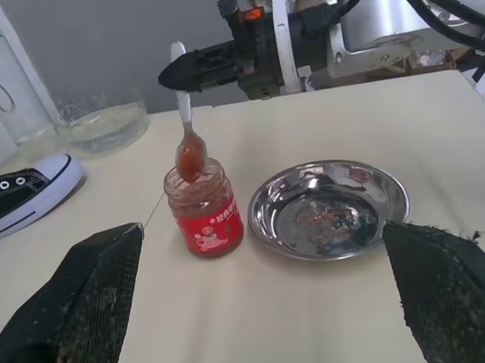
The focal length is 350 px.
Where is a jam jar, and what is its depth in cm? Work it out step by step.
Pixel: (203, 207)
Edges: (175, 218), (234, 199)
Size in pixels = √((234 − 175)² + (218 − 199)²) = 62 px
Real size ≈ 5.4 cm
Distance = focal length × real size ÷ size in pixels = 350 × 5.4 ÷ 62 = 30.5 cm
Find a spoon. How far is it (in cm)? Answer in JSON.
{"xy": [190, 155], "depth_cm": 28.3}
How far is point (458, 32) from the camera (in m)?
0.20
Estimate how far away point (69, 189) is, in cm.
46.9
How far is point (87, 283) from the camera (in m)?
0.07
